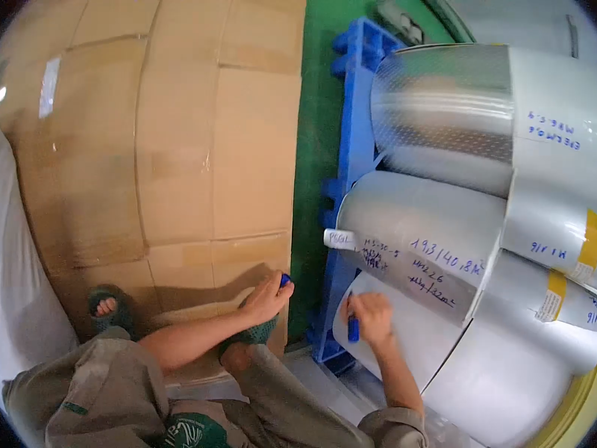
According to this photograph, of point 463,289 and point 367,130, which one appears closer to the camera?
point 463,289

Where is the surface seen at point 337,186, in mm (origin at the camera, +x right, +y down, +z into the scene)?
(96, -93, 558)

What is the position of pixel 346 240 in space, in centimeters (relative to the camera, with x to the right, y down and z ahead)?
(10.5, 3.5, 49.2)

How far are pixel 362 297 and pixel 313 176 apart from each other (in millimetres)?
353

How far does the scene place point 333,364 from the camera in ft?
2.553

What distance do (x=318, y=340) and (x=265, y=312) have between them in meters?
0.417

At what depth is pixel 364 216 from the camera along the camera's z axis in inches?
18.49

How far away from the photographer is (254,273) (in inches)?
18.62

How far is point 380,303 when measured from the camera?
386mm

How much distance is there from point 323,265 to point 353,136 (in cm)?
35.6

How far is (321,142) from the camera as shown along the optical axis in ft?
1.888

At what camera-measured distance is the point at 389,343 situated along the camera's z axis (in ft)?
1.195

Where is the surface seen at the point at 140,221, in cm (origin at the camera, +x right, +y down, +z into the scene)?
(-26.3, -0.5, 31.7)

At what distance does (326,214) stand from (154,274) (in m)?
0.435

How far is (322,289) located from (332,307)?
0.061 metres

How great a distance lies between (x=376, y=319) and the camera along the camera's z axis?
14.18 inches

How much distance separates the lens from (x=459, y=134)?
338 millimetres

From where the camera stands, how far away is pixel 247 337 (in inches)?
17.54

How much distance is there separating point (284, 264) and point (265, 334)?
168 mm
